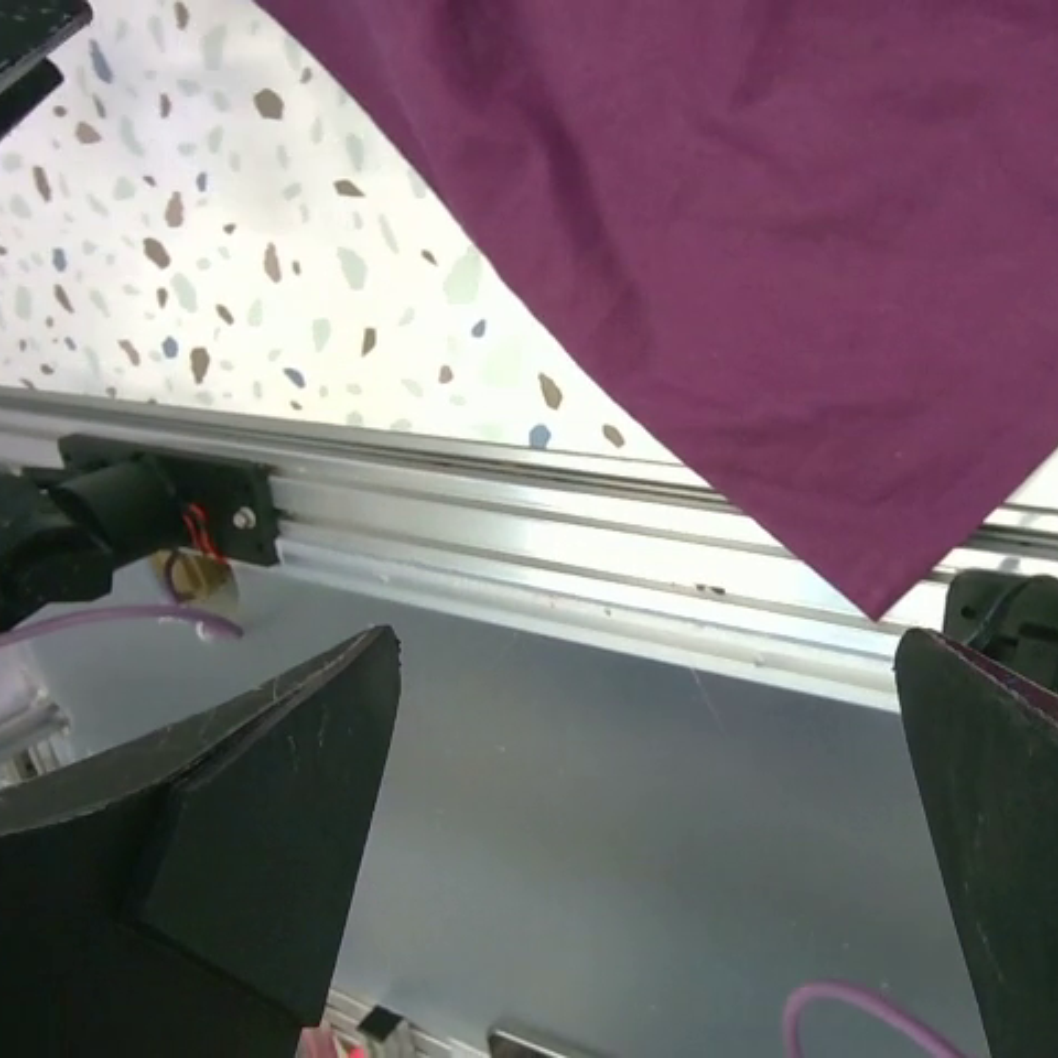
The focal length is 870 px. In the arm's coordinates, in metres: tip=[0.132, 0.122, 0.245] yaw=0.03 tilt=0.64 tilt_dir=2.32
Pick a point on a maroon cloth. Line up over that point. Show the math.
Maroon cloth: pixel (860, 243)
Spot straight below the gripper: (916, 374)
Gap right in the image ≈ -0.027 m
Gap up in the image ≈ 0.049 m
Image right, in the arm's axes = (cos(yaw), sin(yaw)) = (cos(0.03), sin(0.03)) = (1.000, 0.030)
Image up, in the arm's axes = (-sin(yaw), cos(yaw)) = (-0.030, 1.000)
Move = gap right × image right + gap up × image up = -0.027 × (1.000, 0.030) + 0.049 × (-0.030, 1.000) = (-0.028, 0.048) m
Goal = tip + move = (0.132, 0.122) + (-0.028, 0.048) = (0.104, 0.170) m
Distance to move = √((-0.028)² + 0.048²) = 0.056 m
Lined up to begin with (within 0.02 m)? 0.056 ≥ 0.02, so no
